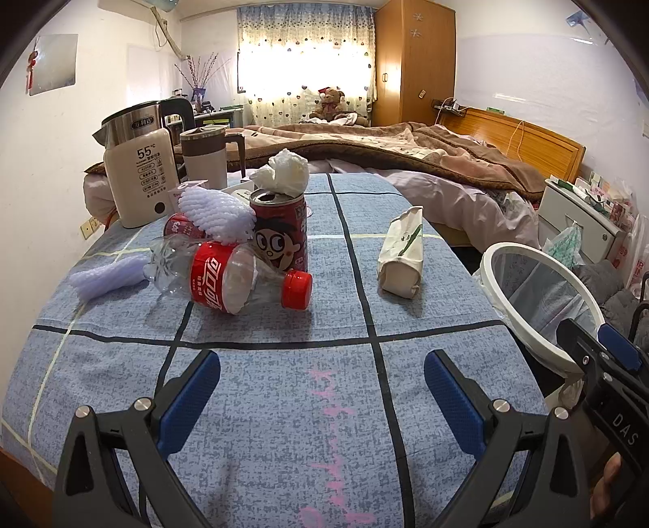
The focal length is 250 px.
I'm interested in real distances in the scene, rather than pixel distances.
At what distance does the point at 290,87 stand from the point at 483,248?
8.312ft

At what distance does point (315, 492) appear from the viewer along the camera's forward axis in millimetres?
102

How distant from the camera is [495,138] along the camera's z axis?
1.199 meters

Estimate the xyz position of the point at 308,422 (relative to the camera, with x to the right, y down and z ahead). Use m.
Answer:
(-0.008, 0.089, 0.138)

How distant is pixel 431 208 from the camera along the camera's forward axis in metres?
0.697

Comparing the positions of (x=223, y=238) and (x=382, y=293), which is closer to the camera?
(x=223, y=238)

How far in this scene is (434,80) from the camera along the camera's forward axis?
1.521 metres

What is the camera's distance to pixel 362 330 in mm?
197

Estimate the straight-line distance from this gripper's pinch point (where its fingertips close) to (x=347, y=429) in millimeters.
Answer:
60

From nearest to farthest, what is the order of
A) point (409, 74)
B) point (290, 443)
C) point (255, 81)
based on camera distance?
point (290, 443) < point (409, 74) < point (255, 81)

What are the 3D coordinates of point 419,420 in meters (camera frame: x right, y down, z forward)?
(0.065, 0.092, 0.136)

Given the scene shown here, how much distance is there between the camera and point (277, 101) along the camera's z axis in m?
2.178

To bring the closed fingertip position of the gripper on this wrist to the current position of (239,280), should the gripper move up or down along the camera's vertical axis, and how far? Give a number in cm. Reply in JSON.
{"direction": "up", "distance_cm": 3.5}

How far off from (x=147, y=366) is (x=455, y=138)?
1.924 metres

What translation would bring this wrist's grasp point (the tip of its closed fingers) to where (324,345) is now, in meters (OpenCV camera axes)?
(0.003, 0.015, 0.054)

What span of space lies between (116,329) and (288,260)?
189 mm

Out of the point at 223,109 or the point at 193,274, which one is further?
the point at 223,109

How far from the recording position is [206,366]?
3.72 inches

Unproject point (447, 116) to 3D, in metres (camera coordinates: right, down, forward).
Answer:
(1.123, -1.445, 1.651)

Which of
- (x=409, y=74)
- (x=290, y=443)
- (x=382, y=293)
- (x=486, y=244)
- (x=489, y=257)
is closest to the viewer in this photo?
(x=290, y=443)

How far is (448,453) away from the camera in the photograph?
11.4 centimetres

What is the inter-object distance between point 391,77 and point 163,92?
2183 millimetres

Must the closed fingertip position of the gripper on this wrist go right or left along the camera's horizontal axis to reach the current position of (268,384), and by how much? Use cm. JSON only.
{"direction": "left", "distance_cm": 3.6}

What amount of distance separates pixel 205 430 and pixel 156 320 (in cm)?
12.2

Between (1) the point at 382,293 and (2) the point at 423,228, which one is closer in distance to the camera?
(1) the point at 382,293

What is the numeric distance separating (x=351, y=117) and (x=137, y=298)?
2.638 metres

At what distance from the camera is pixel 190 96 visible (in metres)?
1.889
